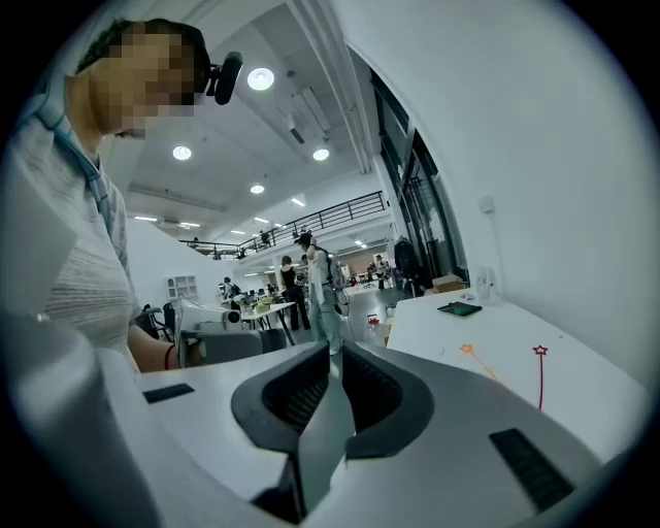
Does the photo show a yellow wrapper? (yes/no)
no
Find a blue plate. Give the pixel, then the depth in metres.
no blue plate visible
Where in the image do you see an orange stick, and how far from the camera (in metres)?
(467, 349), 0.35 m
